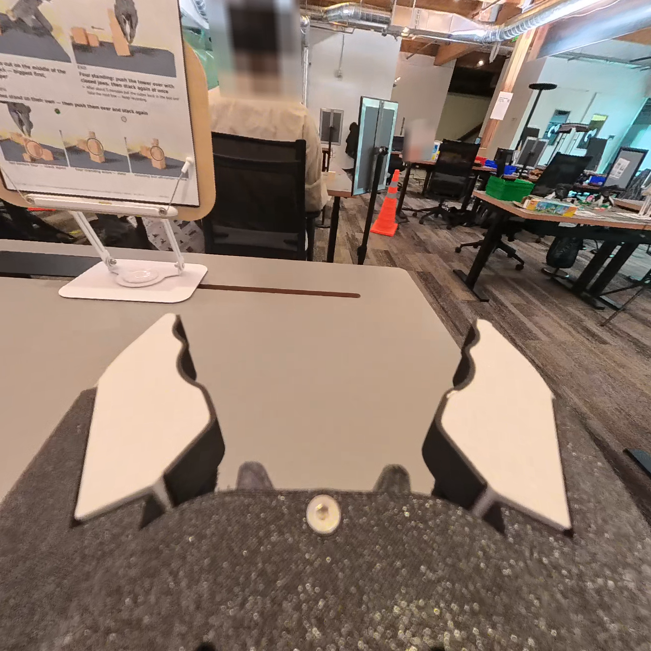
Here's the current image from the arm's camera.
(1) Quick one: depth of the point at (268, 418) in centimetres? No need to be exact. Tell me briefly.
Solution: Estimated at 33 cm.
(2) The point at (596, 409) farther than the point at (317, 388) by in centimetres? No need to be exact. Answer in a sentence.
Solution: The point at (596, 409) is 104 cm farther back.
(3) How far would I have to move to get from the point at (7, 327) to the point at (568, 235) in a straight line in centimetres? No need to be exact. Tell me briefly.
Solution: Approximately 266 cm.
